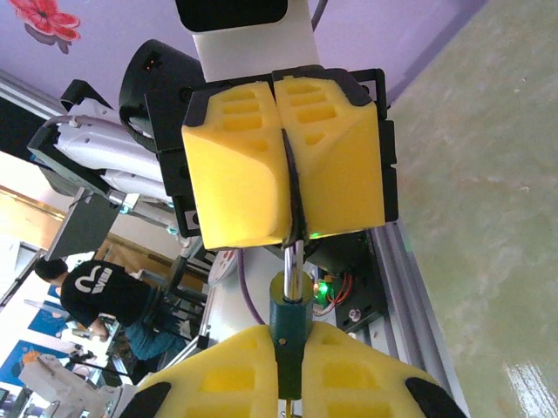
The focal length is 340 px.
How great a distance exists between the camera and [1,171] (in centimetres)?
303.5

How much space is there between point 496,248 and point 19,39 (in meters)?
0.782

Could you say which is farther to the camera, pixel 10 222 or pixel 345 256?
pixel 10 222

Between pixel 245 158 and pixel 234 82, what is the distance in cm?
7.3

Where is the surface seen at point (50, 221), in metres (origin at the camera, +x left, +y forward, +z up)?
(2.260, 3.285, -0.117)

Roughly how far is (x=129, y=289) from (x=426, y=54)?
8.127ft

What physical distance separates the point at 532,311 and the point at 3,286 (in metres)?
4.241

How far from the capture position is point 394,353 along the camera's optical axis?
12.40 inches

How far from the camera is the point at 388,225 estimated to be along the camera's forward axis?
41.3cm

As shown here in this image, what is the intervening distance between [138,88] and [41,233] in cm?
392.1

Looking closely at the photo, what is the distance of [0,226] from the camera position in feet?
10.771

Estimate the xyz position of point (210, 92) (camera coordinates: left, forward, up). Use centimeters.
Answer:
(2.3, 11.1, 3.8)

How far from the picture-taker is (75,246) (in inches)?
35.91

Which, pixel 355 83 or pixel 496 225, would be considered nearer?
pixel 355 83

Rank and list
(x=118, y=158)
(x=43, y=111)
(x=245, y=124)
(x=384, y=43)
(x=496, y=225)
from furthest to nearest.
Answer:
(x=43, y=111) > (x=384, y=43) > (x=118, y=158) > (x=496, y=225) > (x=245, y=124)

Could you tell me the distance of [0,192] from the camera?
310.5cm

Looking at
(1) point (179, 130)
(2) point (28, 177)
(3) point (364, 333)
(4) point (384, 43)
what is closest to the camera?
(1) point (179, 130)

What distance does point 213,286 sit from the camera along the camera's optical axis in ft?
2.831

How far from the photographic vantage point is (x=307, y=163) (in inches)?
2.64

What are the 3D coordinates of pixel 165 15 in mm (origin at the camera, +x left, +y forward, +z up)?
(192, 555, 321)

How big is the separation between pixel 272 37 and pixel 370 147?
0.256 feet

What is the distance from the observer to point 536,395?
8.20 inches

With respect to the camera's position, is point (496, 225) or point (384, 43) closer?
point (496, 225)
